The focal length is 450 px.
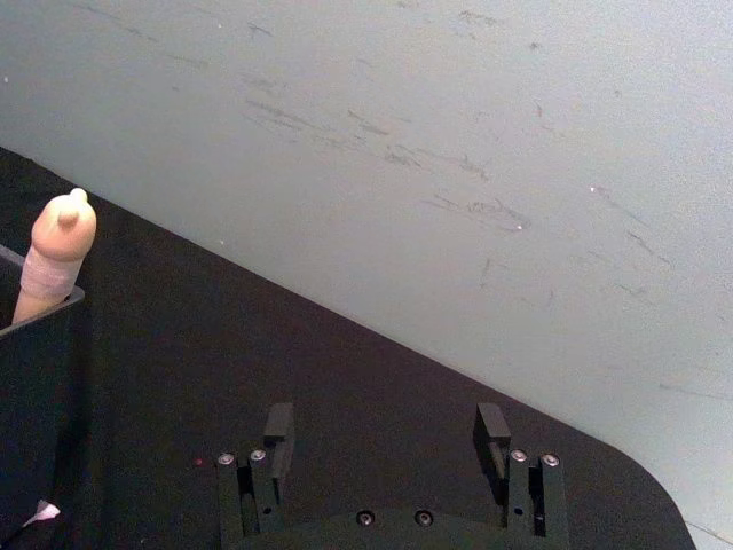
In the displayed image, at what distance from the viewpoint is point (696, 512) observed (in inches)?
17.05

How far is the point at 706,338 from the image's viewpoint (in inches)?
14.74

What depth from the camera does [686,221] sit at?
347 mm

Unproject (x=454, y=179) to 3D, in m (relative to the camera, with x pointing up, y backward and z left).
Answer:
(0.082, -0.385, -0.077)

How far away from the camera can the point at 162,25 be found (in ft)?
1.343

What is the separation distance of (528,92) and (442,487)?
30.0cm

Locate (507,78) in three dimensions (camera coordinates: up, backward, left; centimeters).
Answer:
(15.2, -34.7, -11.1)

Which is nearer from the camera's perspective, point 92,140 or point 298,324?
point 298,324

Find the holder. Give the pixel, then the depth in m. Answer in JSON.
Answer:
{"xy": [34, 377], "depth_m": 0.163}

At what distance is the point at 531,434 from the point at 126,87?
502mm

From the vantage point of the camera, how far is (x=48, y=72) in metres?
0.459

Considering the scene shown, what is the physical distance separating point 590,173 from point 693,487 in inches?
12.61

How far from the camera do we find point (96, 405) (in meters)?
0.273

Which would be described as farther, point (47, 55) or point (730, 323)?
point (47, 55)

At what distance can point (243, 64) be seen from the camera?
0.401m

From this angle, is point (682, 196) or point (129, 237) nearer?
point (682, 196)

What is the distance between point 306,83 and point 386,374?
26.3cm

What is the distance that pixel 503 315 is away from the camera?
417mm
